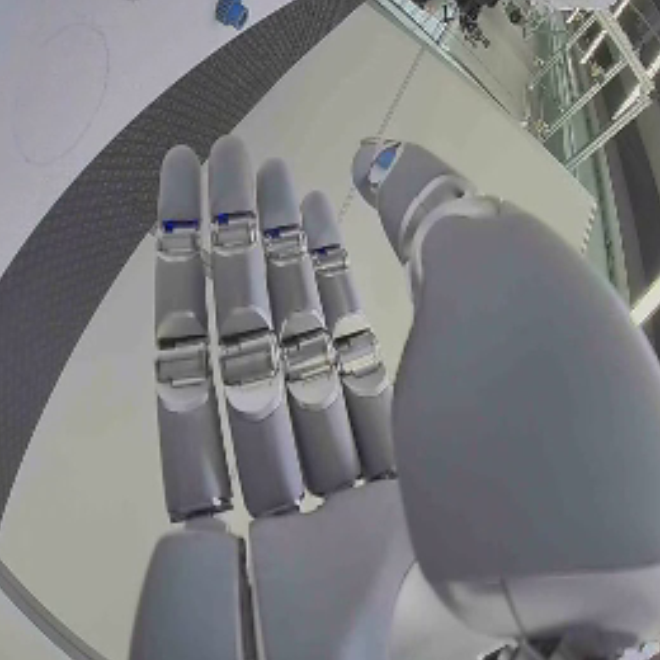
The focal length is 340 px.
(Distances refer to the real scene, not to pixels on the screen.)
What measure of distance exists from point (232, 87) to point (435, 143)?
79.1 centimetres

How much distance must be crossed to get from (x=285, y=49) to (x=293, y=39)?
0.63 inches

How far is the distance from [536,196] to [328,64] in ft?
2.655

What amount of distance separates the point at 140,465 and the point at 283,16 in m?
0.718

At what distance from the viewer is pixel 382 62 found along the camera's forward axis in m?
0.910

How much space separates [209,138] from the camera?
368 millimetres

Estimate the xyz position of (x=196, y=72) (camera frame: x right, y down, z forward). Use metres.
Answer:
(-0.127, -0.171, 0.260)

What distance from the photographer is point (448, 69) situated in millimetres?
940

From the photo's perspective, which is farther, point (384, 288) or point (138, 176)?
point (384, 288)

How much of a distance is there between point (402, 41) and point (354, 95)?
248 millimetres

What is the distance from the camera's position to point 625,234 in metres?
1.646

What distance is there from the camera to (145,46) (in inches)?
7.15

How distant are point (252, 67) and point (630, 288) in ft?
7.414

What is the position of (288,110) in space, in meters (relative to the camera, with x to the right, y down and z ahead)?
(-0.133, -0.468, 0.861)

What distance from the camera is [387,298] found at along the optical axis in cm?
92.5

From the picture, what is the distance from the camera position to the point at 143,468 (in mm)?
690

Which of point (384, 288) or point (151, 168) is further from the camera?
point (384, 288)

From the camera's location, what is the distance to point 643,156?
1.670m

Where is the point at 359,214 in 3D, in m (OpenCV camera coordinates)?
(0.074, -0.247, 0.897)

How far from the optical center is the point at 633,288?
5.007ft
